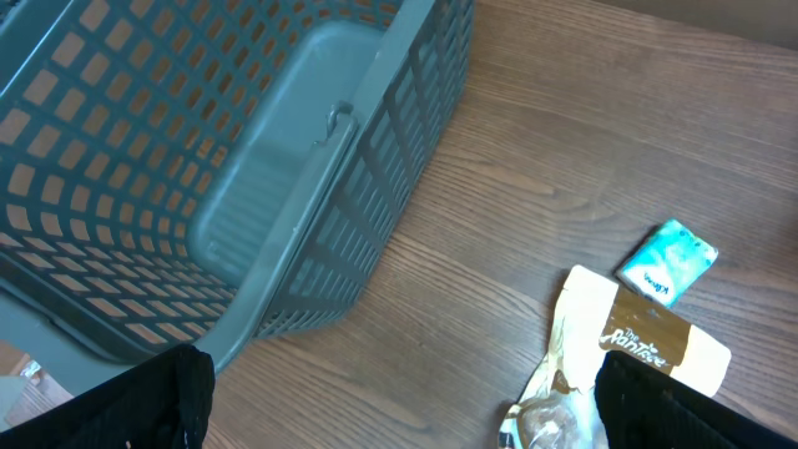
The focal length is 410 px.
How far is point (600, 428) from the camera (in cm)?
35.9
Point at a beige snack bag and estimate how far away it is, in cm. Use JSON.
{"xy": [607, 319], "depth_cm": 35.9}
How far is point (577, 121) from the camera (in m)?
0.46
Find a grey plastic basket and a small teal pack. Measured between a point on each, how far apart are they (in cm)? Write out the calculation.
Grey plastic basket: at (222, 125), depth ≈ 47.3 cm
Small teal pack: at (675, 256), depth ≈ 37.7 cm
Offset in the image plane ≈ 48.9 cm
Depth offset = 47.3 - 37.7 = 9.6 cm
Straight-line distance = sqrt(offset in the image plane^2 + depth offset^2) = sqrt(48.9^2 + 9.6^2) = 49.8 cm
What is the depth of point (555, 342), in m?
0.38
